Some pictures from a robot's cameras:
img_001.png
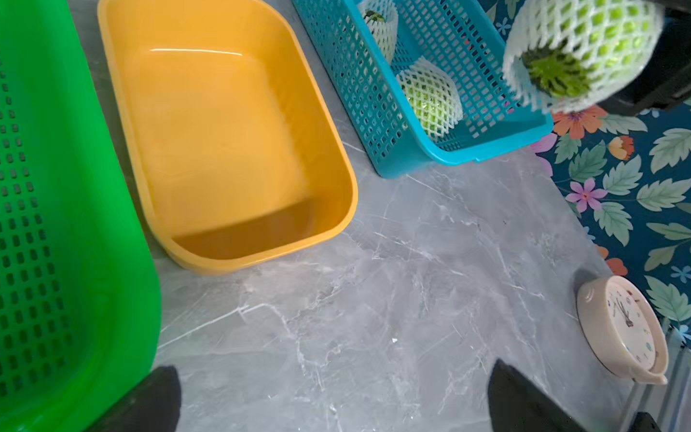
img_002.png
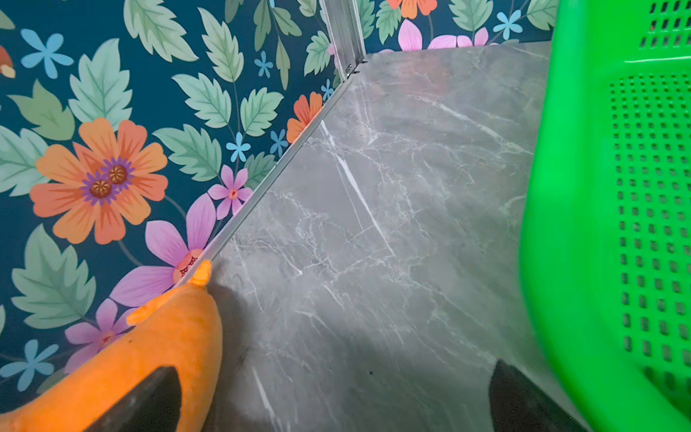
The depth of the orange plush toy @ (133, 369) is 16 centimetres.
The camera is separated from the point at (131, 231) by 30 centimetres.
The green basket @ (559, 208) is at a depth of 11 centimetres.
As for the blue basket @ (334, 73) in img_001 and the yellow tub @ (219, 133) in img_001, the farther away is the blue basket.
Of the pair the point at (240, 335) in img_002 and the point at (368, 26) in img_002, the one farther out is the point at (368, 26) in img_002.
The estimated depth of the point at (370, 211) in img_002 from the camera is 27 centimetres.
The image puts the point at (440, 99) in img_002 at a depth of 36 centimetres.
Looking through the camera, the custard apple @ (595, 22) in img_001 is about 18 centimetres away.
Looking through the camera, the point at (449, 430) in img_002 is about 16 centimetres away.
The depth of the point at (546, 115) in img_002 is 13 centimetres.
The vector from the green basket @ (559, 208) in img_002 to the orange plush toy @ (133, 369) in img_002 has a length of 19 centimetres.
